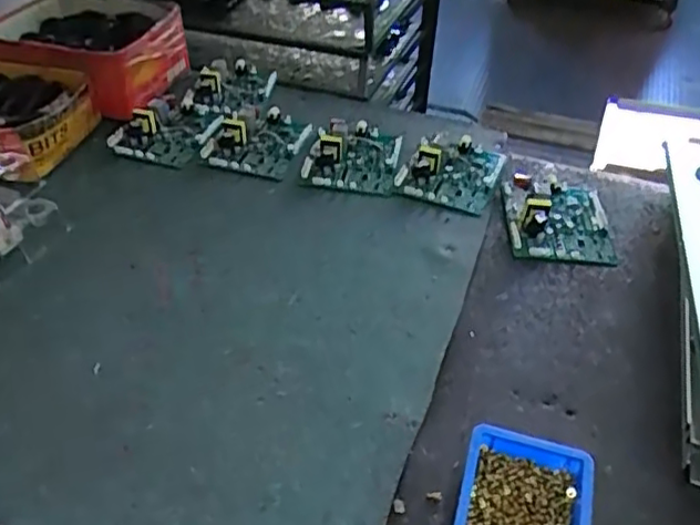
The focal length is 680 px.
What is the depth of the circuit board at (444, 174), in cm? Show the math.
Edge pixels: (396, 173), (501, 173)
Real size ~ 14.2 cm
Apparent size = 501 - 396 = 105 px
Depth = focal length * real size / apparent size = 680 * 14.2 / 105 = 92.0 cm
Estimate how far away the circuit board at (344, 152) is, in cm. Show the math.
Edge pixels: (304, 159), (399, 159)
Real size ~ 13.4 cm
Apparent size = 399 - 304 = 95 px
Depth = focal length * real size / apparent size = 680 * 13.4 / 95 = 95.9 cm
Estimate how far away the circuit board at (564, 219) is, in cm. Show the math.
Edge pixels: (501, 182), (617, 263)
Real size ~ 17.9 cm
Apparent size = sqrt((617 - 501)**2 + (263 - 182)**2) = 141 px
Depth = focal length * real size / apparent size = 680 * 17.9 / 141 = 86.3 cm
